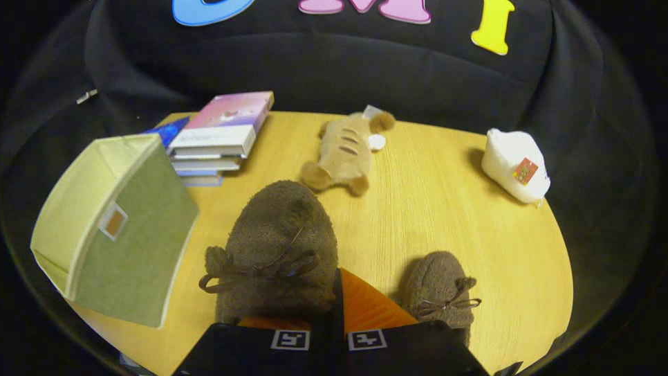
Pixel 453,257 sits 24.0 centimetres from the camera.
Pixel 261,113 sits 42.4 centimetres from the camera.
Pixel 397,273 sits 28.5 centimetres from the camera.
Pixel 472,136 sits 53.8 centimetres from the camera.
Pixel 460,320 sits 15.7 centimetres from the camera.
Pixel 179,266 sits 27.0 centimetres from the camera.
